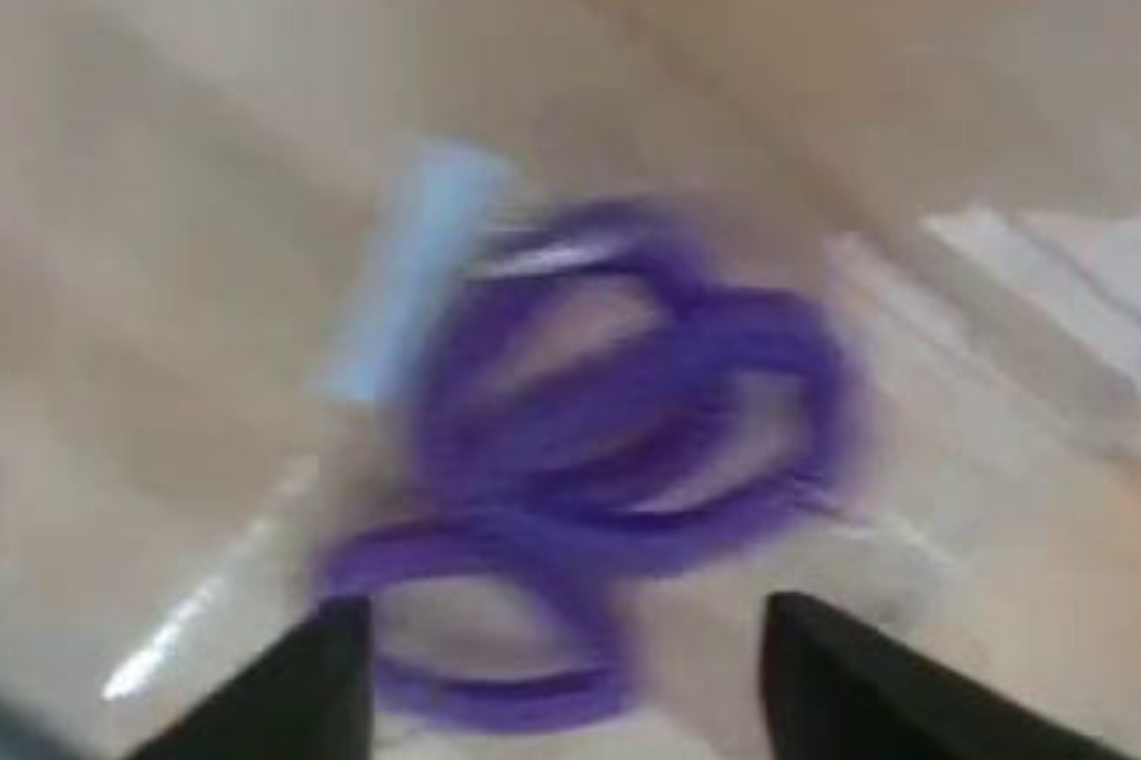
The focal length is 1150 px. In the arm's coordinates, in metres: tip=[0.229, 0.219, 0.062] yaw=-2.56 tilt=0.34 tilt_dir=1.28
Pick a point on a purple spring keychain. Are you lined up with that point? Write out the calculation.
Purple spring keychain: pixel (544, 523)
Spot straight below the gripper: (667, 374)
Offset right in the image ≈ -0.015 m
Offset up in the image ≈ -0.024 m
Image right, in the arm's axes = (cos(yaw), sin(yaw)) = (cos(-2.56), sin(-2.56)) = (-0.836, -0.549)
Image up, in the arm's axes = (-sin(yaw), cos(yaw)) = (0.549, -0.836)
Move = offset right × image right + offset up × image up = -0.015 × (-0.836, -0.549) + (-0.024) × (0.549, -0.836) = (-0.001, 0.028) m
Goal = tip + move = (0.229, 0.219) + (-0.001, 0.028) = (0.228, 0.247) m
Length of the move = √((-0.001)² + 0.028²) = 0.028 m
Lined up (within 0.02 m)? 0.028 ≥ 0.02, so no
